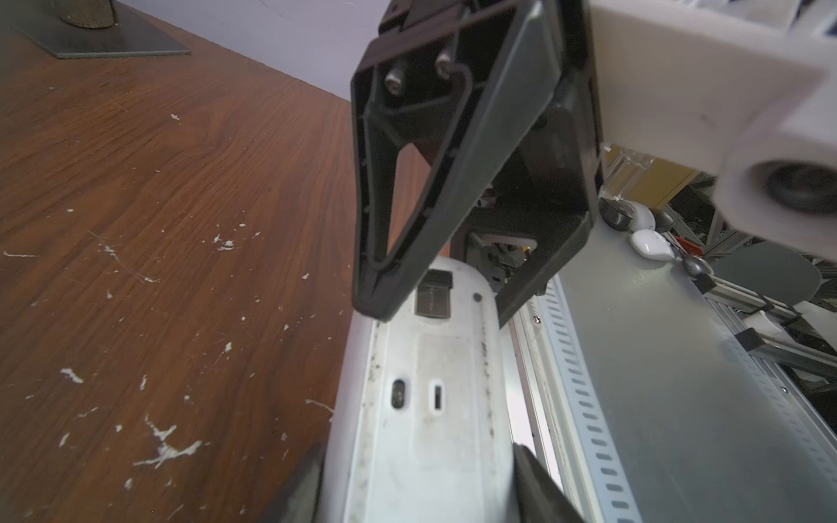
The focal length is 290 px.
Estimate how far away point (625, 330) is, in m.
0.372
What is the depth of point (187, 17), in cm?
49.7
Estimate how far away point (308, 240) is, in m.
0.294
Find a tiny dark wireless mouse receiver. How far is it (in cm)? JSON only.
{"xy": [433, 295], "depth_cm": 11.2}
